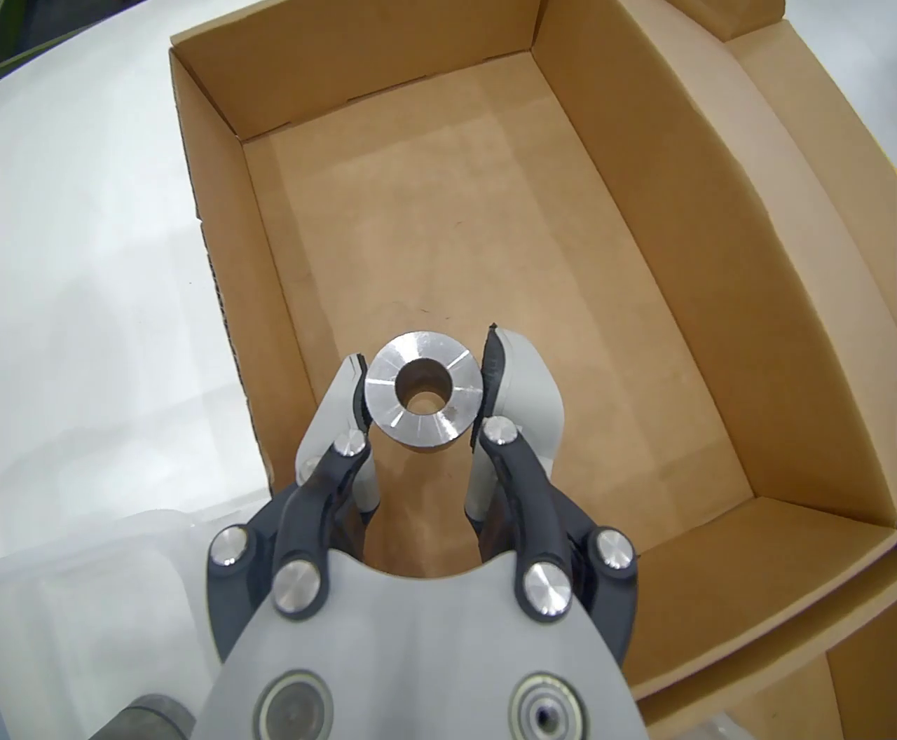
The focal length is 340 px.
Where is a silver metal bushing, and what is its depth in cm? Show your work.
Location: (394, 373)
Edges: (389, 436), (458, 342)
Size in the image = √((458 - 389)² + (436 - 342)²) = 117 px
Real size ≈ 3.8 cm
Distance from the camera = focal length × real size / size in the image = 340 × 3.8 / 117 = 11.0 cm
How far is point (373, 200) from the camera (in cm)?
19.6
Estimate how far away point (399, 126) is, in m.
0.20
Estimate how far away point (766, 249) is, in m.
0.12
